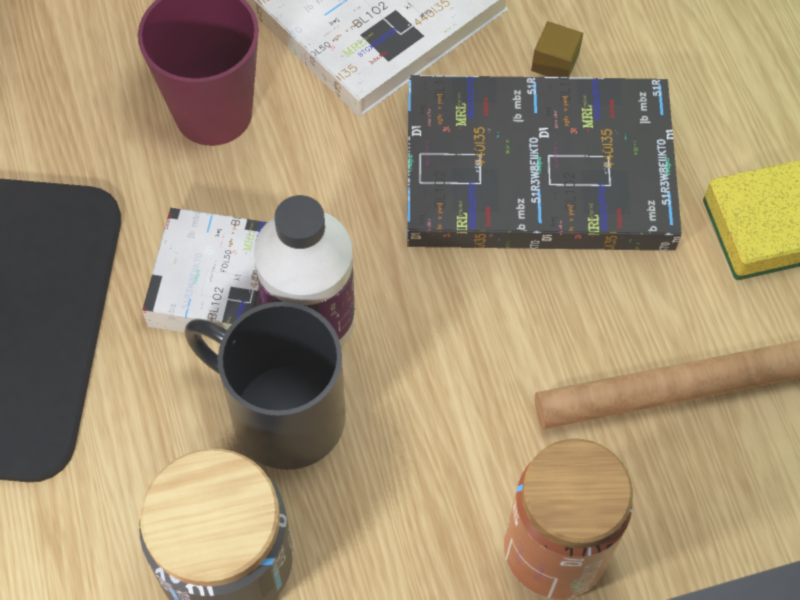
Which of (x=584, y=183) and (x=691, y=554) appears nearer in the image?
(x=691, y=554)

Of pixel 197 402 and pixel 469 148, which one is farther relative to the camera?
pixel 469 148

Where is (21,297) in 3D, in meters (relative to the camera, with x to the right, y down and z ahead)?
(-0.258, -0.002, 0.964)

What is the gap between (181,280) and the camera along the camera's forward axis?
951 mm

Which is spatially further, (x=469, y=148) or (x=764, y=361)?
(x=469, y=148)

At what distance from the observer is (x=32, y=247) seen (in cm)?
98.1

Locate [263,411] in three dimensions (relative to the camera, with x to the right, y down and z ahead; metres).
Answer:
(-0.081, 0.066, 0.837)

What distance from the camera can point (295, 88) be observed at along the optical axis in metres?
1.054

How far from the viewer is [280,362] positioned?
94.3 cm

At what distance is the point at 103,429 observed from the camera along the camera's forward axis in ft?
3.059

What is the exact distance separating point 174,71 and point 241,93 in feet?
0.232

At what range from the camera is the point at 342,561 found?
35.23 inches

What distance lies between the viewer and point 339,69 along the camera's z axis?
3.397ft

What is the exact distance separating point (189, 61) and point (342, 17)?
0.120 metres

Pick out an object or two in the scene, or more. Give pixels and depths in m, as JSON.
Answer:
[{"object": "box", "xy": [203, 270], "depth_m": 0.955}, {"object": "cup", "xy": [203, 53], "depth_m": 1.026}]

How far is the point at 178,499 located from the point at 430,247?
28.0 cm

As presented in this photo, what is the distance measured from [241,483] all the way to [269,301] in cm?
13.2

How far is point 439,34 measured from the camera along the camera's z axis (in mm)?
1050
